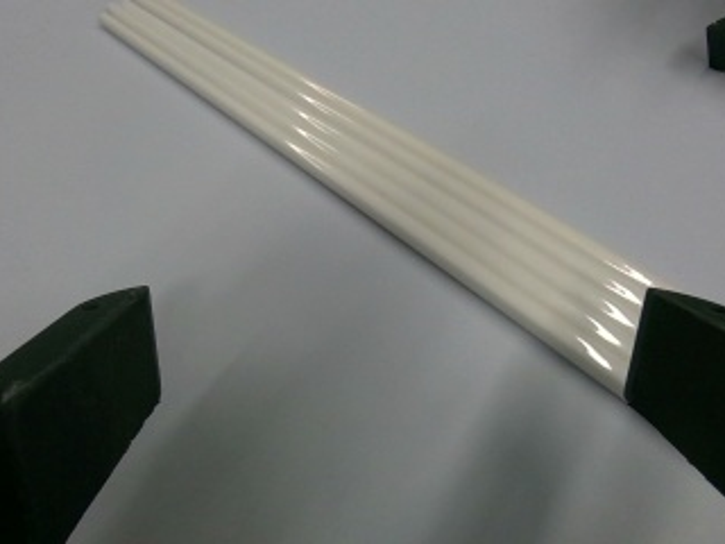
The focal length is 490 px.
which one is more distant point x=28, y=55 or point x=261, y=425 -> point x=28, y=55
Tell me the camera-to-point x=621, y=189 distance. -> 15 cm
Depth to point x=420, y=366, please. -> 12 cm
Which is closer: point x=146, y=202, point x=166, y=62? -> point x=146, y=202
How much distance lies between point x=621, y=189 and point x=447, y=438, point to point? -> 10 cm
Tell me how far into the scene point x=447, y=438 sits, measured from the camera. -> 11 cm
